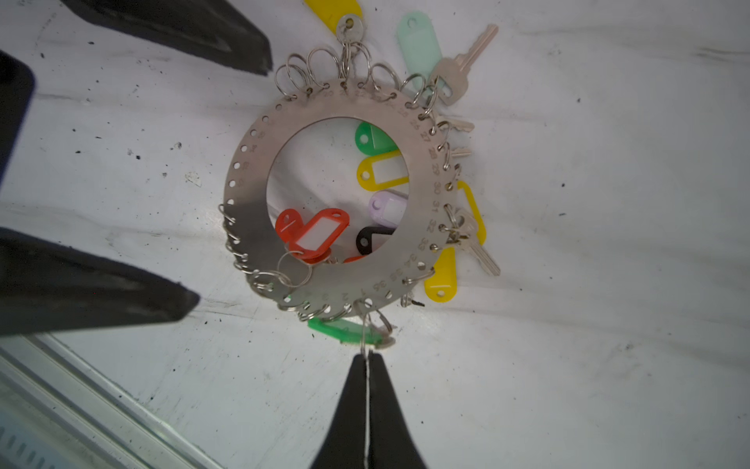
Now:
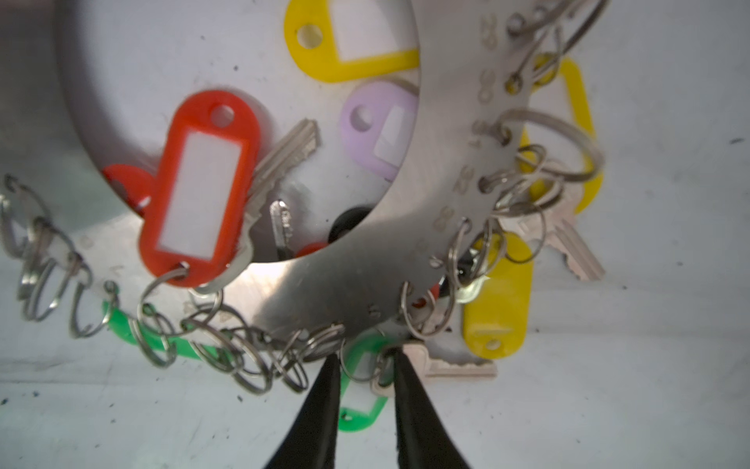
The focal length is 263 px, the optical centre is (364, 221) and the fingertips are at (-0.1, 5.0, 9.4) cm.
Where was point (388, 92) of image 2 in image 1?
[387, 194]
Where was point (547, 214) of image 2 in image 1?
[464, 241]
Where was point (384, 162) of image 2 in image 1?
[385, 221]
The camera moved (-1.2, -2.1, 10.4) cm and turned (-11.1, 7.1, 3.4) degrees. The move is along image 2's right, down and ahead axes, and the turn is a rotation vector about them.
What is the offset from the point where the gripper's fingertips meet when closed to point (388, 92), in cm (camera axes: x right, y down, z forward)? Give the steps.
In image 1: (387, 194)
Lens distortion: small, but non-square pixels can throw off triangulation
Depth: about 7.4 cm
Right of the camera: about 0.7 cm
Down from the camera: about -3.4 cm
From the fingertips = (right, down, depth) - fingertips = (0.7, -3.4, 7.4) - (-0.1, 5.0, 9.4) = (0.8, -8.4, -2.0) cm
Is that point where the fingertips would close? no
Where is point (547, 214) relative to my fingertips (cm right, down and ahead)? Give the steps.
In image 1: (464, 241)
Lens distortion: small
Without the rotation = (464, 241) rotated by (11.1, -7.1, -3.4) degrees = (428, 185)
Disparity in x = 428 - 547 = -119 px
Pixels from centre = 428 - 364 = 64 px
Depth = (focal length * move right - pixels from centre * move ahead) / disparity = (263 * (-1.2) - 64 * 10.4) / (-119) = (-315.6 - 665.6) / (-119) = -981.2 / (-119) = 8.2 cm
Right of the camera = (x - centre x) * depth / focal length = (547 - 364) * 8.2 / 263 = 5.7 cm
Down from the camera = (y - centre y) * depth / focal length = (214 - 221) * 8.2 / 263 = -0.2 cm
From the fingertips = (right, down, depth) - fingertips = (5.7, -0.2, 8.2) - (-0.1, 5.0, 9.4) = (5.8, -5.2, -1.2) cm
Is that point where the fingertips would close? no
